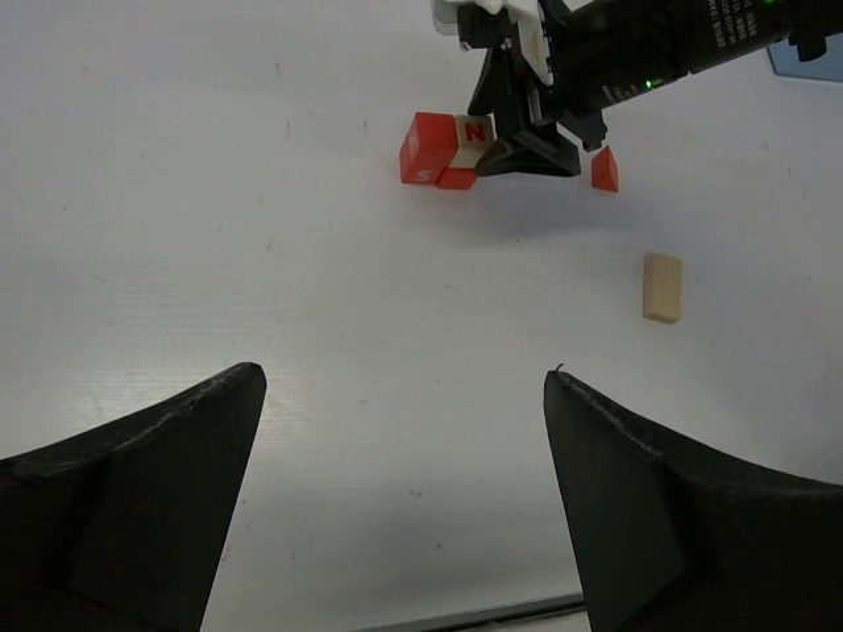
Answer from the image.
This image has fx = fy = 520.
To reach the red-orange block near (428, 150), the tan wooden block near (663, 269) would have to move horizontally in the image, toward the left.
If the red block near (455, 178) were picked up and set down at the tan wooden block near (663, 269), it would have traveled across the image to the right.
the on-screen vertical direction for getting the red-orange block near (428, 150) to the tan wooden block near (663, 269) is down
